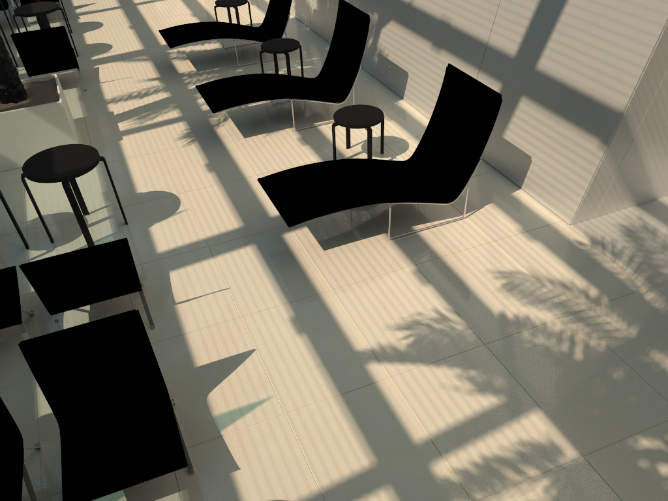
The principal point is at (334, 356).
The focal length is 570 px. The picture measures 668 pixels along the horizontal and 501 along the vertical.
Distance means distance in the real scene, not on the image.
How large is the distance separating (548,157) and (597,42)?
3.36 feet

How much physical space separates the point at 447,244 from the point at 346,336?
1.55 metres

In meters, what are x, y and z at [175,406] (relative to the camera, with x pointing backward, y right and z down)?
(-4.11, -1.15, 0.36)

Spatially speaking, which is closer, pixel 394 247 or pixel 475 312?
pixel 475 312

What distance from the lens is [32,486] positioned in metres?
3.49

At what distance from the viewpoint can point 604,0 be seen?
15.7 feet

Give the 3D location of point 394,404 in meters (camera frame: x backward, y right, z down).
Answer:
(-4.03, 0.43, 0.34)

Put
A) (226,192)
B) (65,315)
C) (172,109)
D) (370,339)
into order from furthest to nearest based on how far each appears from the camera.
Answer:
1. (172,109)
2. (226,192)
3. (65,315)
4. (370,339)

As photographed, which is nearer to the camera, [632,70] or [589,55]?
[632,70]

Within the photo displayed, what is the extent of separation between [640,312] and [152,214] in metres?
4.72

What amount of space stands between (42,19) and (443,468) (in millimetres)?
10143

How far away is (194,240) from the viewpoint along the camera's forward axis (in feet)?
18.3

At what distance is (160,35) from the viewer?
10199mm

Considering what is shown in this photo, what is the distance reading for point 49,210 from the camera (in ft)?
20.1

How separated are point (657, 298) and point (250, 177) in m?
4.30

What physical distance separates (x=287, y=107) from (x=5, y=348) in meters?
4.97

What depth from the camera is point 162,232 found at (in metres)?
5.71

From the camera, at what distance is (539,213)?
5643mm

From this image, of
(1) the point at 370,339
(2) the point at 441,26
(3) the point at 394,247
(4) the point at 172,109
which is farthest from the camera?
(4) the point at 172,109

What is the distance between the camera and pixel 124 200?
6188 mm

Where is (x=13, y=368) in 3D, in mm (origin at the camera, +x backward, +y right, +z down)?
(-4457, -2512, 93)

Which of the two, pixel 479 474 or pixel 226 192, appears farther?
pixel 226 192

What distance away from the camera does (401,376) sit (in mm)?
4218
